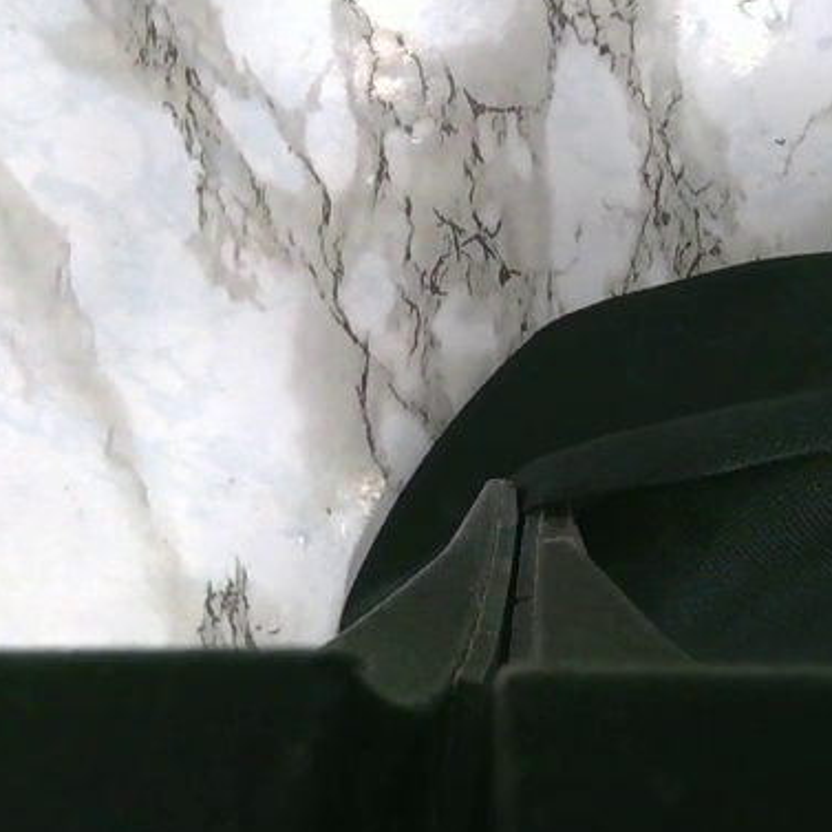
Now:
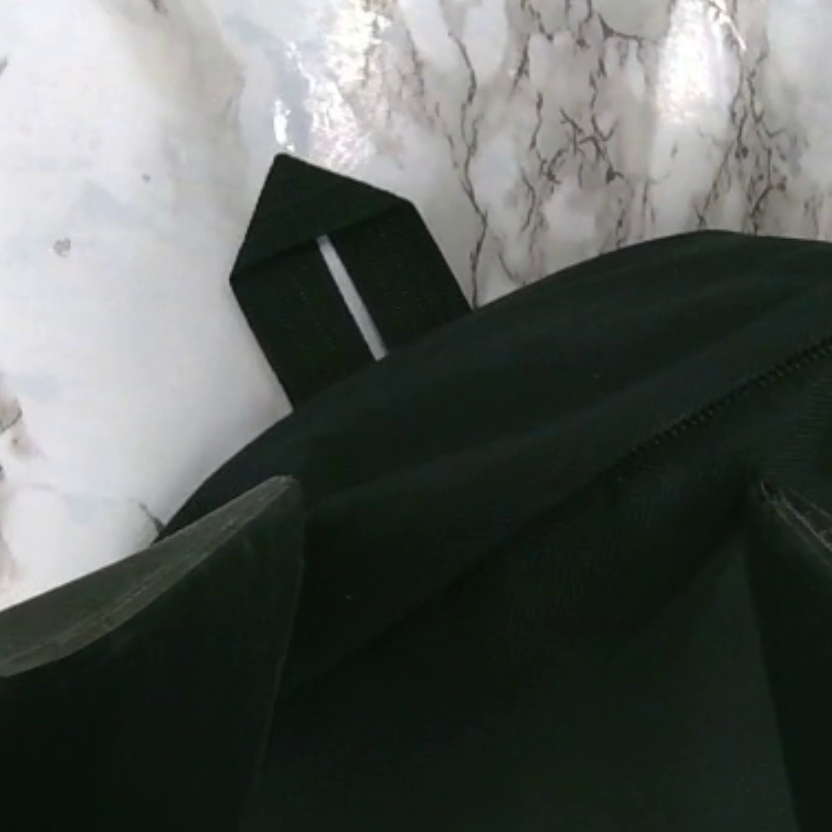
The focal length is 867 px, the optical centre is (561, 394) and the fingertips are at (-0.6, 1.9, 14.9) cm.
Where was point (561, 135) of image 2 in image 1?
[440, 240]
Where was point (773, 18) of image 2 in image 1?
[684, 51]
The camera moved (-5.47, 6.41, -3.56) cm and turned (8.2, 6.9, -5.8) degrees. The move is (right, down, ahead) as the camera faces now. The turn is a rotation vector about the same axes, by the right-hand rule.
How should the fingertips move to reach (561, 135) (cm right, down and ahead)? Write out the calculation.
Same point in image 1: (440, 240)
Lens distortion: small
Corrected for the turn = (440, 240) rotated by (-8.2, -6.9, 5.8) degrees = (344, 347)
Shift in x = 344 - 561 = -217 px
Pixels from centre = 344 - 561 = -217 px
Depth = (focal length × move right - pixels from centre × move ahead) / shift = (867 × (-5.47) - (-217) × (-3.56)) / (-217) = (-4742.49 - 772.52) / (-217) = -5515.01 / (-217) = 25.4 cm
Right of the camera = (x - centre x) × depth / focal length = (561 - 561) × 25.4 / 867 = 0.0 cm
Down from the camera = (y - centre y) × depth / focal length = (135 - 394) × 25.4 / 867 = -7.6 cm
From the fingertips = (right, down, depth) - fingertips = (0.0, -7.6, 25.4) - (-0.6, 1.9, 14.9) = (0.6, -9.5, 10.5) cm
Would closing now pinch that exact spot? no
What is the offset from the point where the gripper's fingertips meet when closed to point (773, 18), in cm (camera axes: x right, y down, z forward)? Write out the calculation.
Same point in image 1: (684, 51)
Lens distortion: small
Corrected for the turn = (684, 51) rotated by (-8.2, -6.9, 5.8) degrees = (602, 199)
Shift in y = 199 - 18 = 181 px
Pixels from centre = 199 - 394 = -195 px
Depth = (focal length × move down - pixels from centre × move ahead) / shift = (867 × 6.41 - (-195) × (-3.56)) / 181 = (5557.47 - 694.2) / 181 = 4863.27 / 181 = 26.9 cm
Right of the camera = (x - centre x) × depth / focal length = (773 - 561) × 26.9 / 867 = 6.6 cm
Down from the camera = (y - centre y) × depth / focal length = (18 - 394) × 26.9 / 867 = -11.7 cm
From the fingertips = (right, down, depth) - fingertips = (6.6, -11.7, 26.9) - (-0.6, 1.9, 14.9) = (7.2, -13.6, 12.0) cm
Would closing now pinch that exact spot? no
